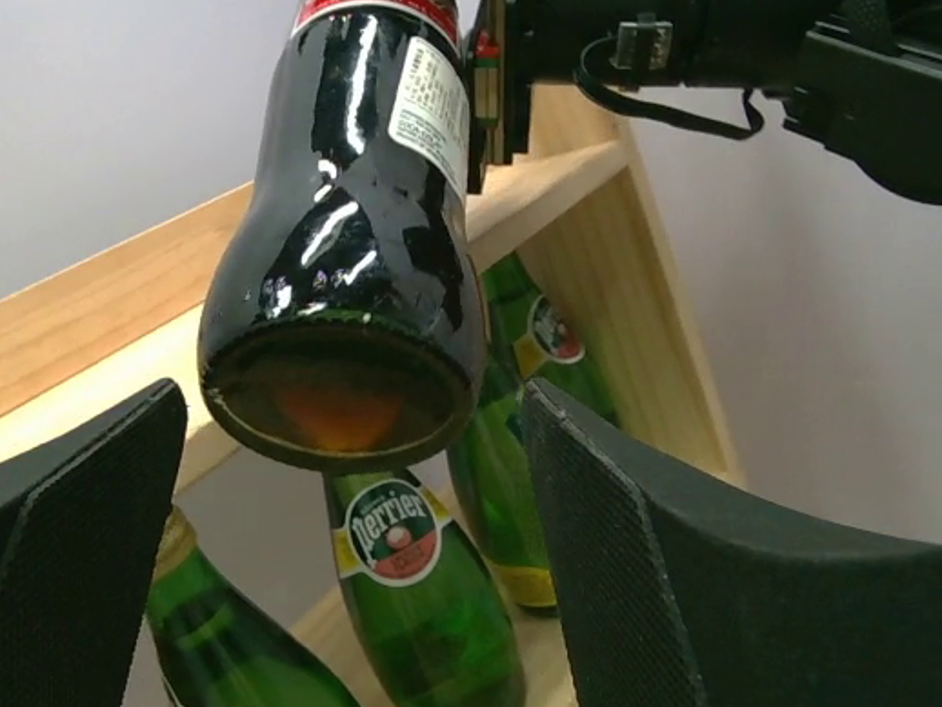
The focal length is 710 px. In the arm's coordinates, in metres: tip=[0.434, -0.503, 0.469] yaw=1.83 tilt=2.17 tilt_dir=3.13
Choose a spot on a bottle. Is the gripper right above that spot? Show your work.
Bottle: at (424, 607)
Going straight down, the gripper lands at: (349, 396)
Error right in the image ≈ -0.031 m (as if seen from straight overhead; perspective puts the point's pixel right of the landing spot)
Error up in the image ≈ 0.123 m (as if seen from straight overhead; perspective puts the point's pixel below the landing spot)
Image right, in the arm's axes = (cos(yaw), sin(yaw)) = (cos(1.83), sin(1.83)) = (-0.256, 0.967)
Image up, in the arm's axes = (-sin(yaw), cos(yaw)) = (-0.967, -0.256)
Move = error right × image right + error up × image up = -0.031 × (-0.256, 0.967) + 0.123 × (-0.967, -0.256) = (-0.111, -0.061) m
New position = tip + move = (0.434, -0.503) + (-0.111, -0.061) = (0.323, -0.564) m
Distance to move = √((-0.111)² + (-0.061)²) = 0.127 m
Lined up (within 0.02 m)? 0.127 ≥ 0.02, so no
